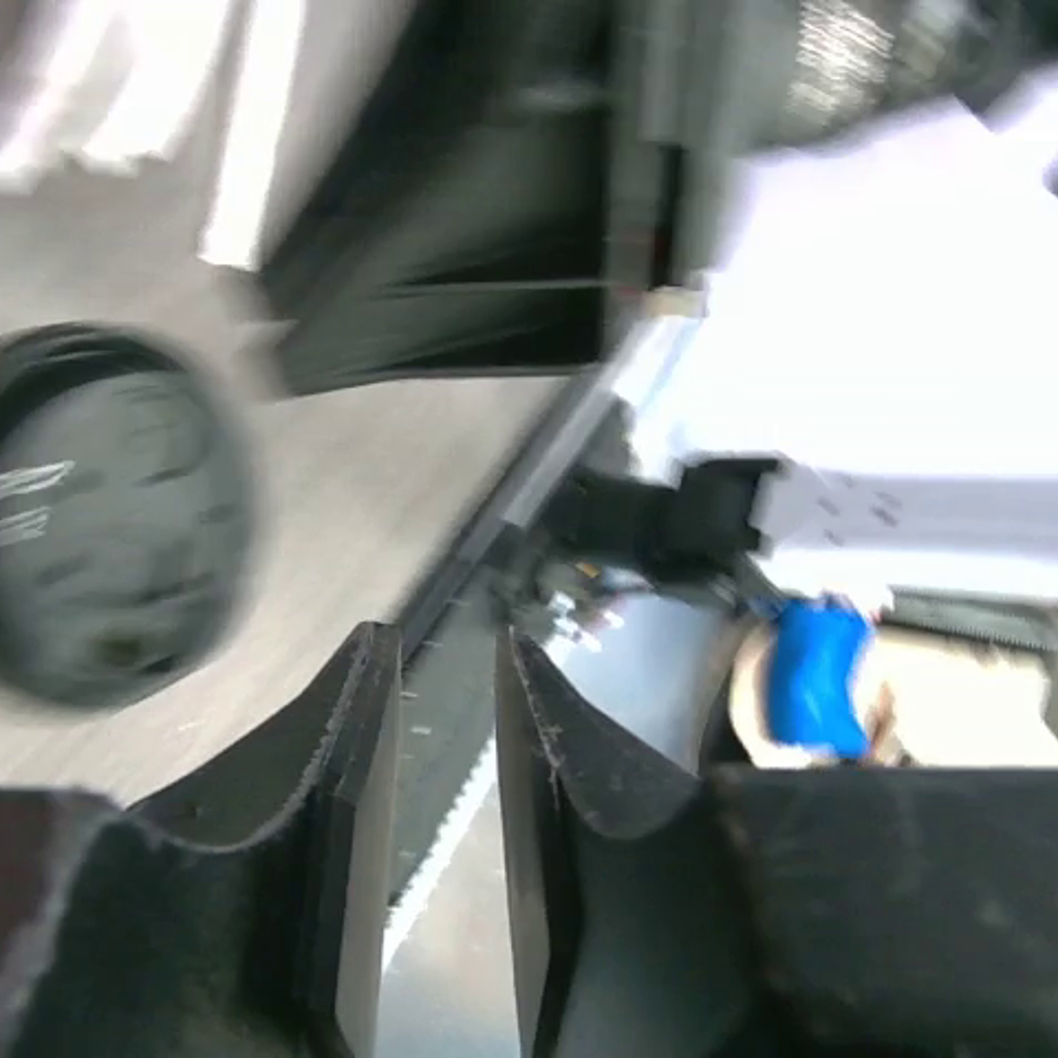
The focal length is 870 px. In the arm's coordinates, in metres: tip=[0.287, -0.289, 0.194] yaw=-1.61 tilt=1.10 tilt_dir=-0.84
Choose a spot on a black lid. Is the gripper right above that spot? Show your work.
Black lid: at (80, 497)
Where the gripper would land: (157, 574)
Error right in the picture ≈ -0.017 m
Error up in the picture ≈ 0.020 m
Picture right, in the arm's axes = (cos(yaw), sin(yaw)) = (cos(-1.61), sin(-1.61)) = (-0.039, -0.999)
Picture up, in the arm's axes = (-sin(yaw), cos(yaw)) = (0.999, -0.039)
Move = error right × picture right + error up × picture up = -0.017 × (-0.039, -0.999) + 0.020 × (0.999, -0.039) = (0.021, 0.016) m
Target = tip + move = (0.287, -0.289) + (0.021, 0.016) = (0.308, -0.273) m
Distance to move = √(0.021² + 0.016²) = 0.026 m
Lined up (within 0.02 m)? 0.026 ≥ 0.02, so no
